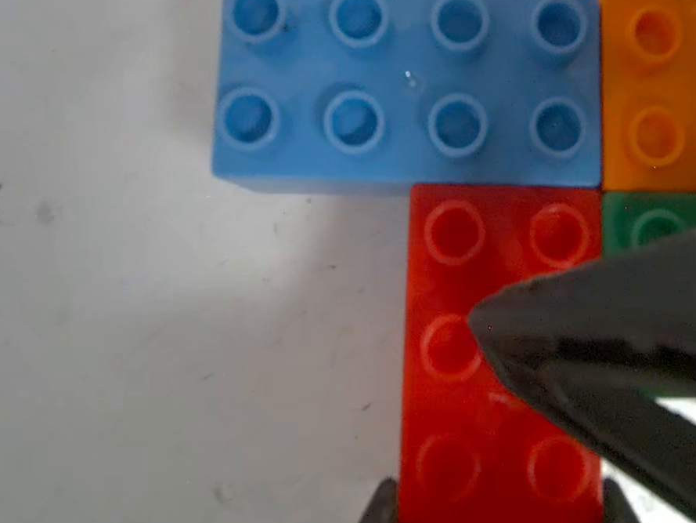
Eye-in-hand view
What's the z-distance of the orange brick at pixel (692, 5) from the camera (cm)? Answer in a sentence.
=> The depth of the orange brick at pixel (692, 5) is 7.3 centimetres.
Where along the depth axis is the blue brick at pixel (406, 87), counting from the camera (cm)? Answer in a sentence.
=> The z-distance from the camera to the blue brick at pixel (406, 87) is 8.4 centimetres.
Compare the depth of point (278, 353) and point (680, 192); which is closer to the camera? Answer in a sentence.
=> Comparing point (278, 353) and point (680, 192), the smaller distance from the camera belongs to point (680, 192).
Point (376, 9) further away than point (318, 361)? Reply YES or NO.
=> NO
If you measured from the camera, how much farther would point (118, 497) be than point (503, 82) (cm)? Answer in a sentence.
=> How much farther point (118, 497) is than point (503, 82) from the camera: 5.4 centimetres.
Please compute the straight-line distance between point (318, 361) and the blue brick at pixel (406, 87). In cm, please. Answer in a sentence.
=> As the crow flies, point (318, 361) to the blue brick at pixel (406, 87) is 6.5 centimetres.
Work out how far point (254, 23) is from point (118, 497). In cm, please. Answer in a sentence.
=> As the crow flies, point (254, 23) to point (118, 497) is 9.9 centimetres.
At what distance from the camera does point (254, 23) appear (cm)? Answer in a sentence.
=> Along the camera's viewing axis, point (254, 23) is 9.0 centimetres out.
